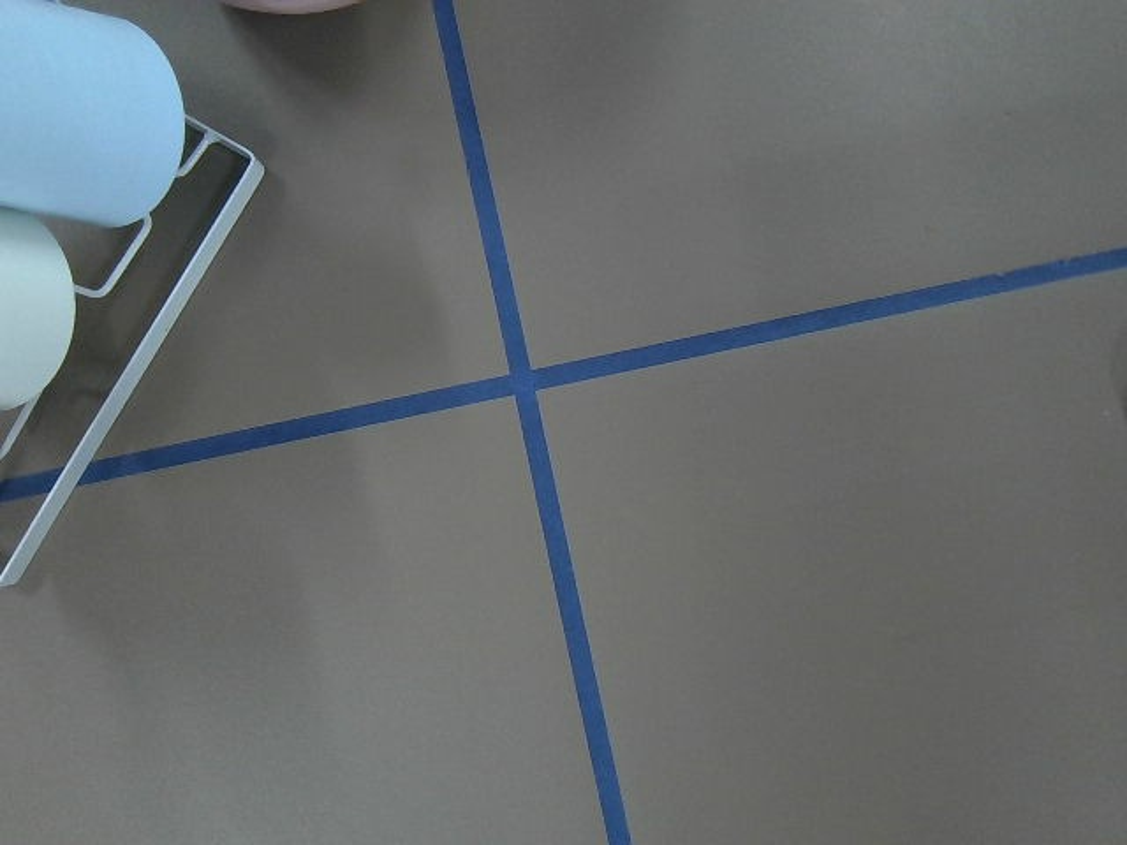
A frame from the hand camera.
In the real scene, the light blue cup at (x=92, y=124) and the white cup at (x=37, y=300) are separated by 62 millimeters, point to point.
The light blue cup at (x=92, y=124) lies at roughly 268 millimeters from the camera.
